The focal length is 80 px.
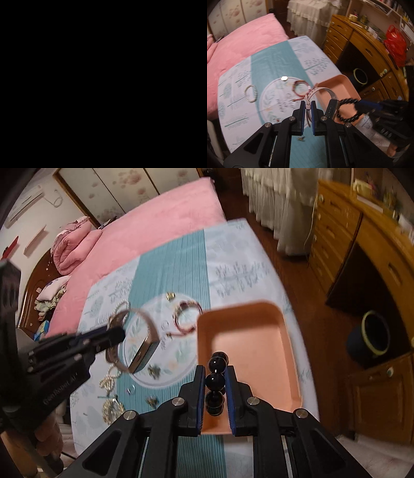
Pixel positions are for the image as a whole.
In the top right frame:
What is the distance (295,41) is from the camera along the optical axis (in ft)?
1.342

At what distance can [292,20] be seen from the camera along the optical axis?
1369 millimetres

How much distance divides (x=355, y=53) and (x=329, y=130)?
1.123 metres

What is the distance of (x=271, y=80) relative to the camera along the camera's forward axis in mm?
288

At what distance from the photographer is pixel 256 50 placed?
21.14 inches

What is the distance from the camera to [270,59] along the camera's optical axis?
33.6 centimetres

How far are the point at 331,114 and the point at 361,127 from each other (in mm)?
229

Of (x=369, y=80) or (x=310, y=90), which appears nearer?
(x=310, y=90)

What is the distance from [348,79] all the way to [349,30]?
0.659 meters

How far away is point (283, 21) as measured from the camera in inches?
76.95

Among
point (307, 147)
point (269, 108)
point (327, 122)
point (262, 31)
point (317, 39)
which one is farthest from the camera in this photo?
point (317, 39)

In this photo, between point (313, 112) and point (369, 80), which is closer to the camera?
point (313, 112)

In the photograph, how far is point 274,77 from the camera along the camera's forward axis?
0.967ft

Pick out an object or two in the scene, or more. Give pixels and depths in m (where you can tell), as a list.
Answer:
- pink tray (337, 82): 0.298 m
- red woven bracelet (299, 89)
- pearl bracelet (251, 93)
- pink bed (239, 42)
- wristwatch (332, 108): 0.131 m

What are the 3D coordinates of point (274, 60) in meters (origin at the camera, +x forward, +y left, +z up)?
(0.334, 0.153, 0.093)

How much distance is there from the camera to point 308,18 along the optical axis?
2.939ft

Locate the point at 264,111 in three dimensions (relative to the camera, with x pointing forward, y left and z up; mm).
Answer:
(232, 151, -104)

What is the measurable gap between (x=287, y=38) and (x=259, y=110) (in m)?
0.637
